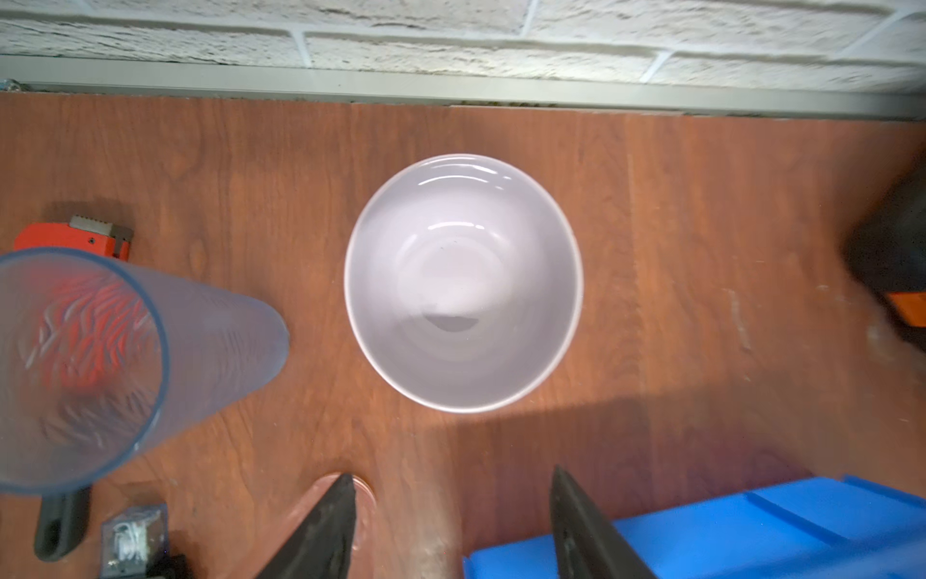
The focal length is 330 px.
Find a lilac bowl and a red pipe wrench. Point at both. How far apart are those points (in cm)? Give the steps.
Lilac bowl: at (463, 280), depth ≈ 27.4 cm
Red pipe wrench: at (75, 235), depth ≈ 22.8 cm
Offset in the image plane ≈ 27.5 cm
Depth offset = 27.4 - 22.8 = 4.6 cm
Distance = sqrt(offset in the image plane^2 + depth offset^2) = sqrt(27.5^2 + 4.6^2) = 27.9 cm
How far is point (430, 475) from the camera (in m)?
0.27
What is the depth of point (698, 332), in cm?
29.9
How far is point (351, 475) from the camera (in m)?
0.26
